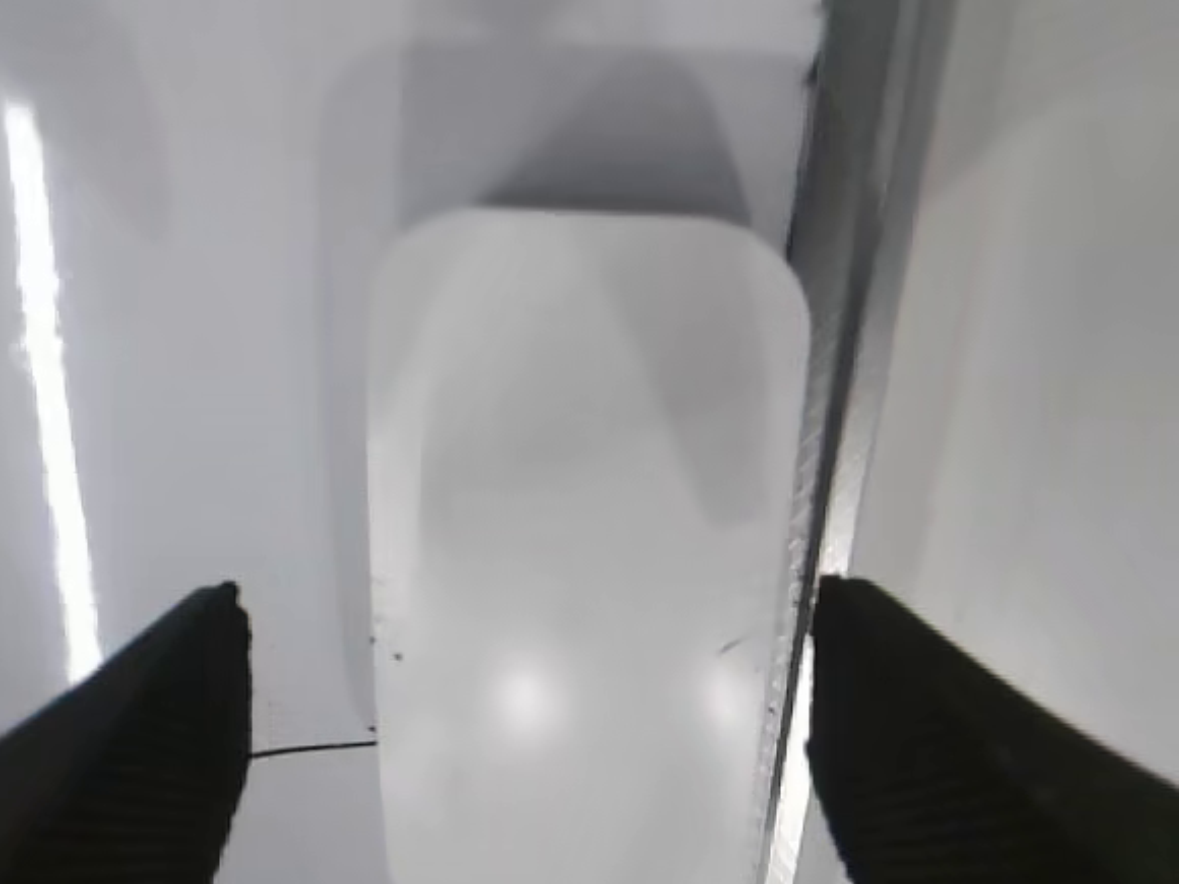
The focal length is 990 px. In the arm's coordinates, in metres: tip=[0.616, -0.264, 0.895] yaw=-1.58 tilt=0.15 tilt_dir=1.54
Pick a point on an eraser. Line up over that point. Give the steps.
Eraser: at (580, 576)
Spot straight below the gripper: (557, 493)
Gap right in the image: about 0.004 m
Gap up in the image: about -0.015 m
Image right, in the arm's axes = (cos(yaw), sin(yaw)) = (cos(-1.58), sin(-1.58)) = (-0.009, -1.000)
Image up, in the arm's axes = (-sin(yaw), cos(yaw)) = (1.000, -0.009)
Move = gap right * image right + gap up * image up = 0.004 * (-0.009, -1.000) + (-0.015) * (1.000, -0.009) = (-0.015, -0.004) m
Target = tip + move = (0.616, -0.264) + (-0.015, -0.004) = (0.601, -0.268) m
Distance to move = sqrt((-0.015)^2 + (-0.004)^2) = 0.016 m
Lined up before the move (within 0.02 m)? 0.016 < 0.02, so yes
